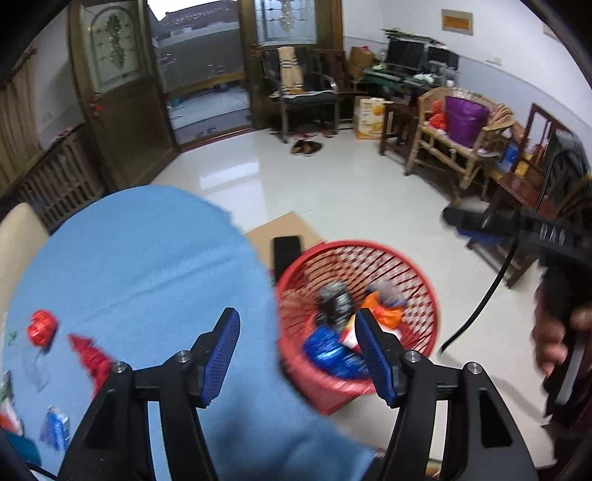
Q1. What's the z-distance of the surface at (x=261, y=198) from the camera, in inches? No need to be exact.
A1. 56 inches

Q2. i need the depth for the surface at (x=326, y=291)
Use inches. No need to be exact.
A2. 16 inches

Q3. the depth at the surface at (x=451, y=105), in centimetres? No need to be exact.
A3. 96 centimetres

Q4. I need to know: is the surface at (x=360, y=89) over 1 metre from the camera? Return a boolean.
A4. True

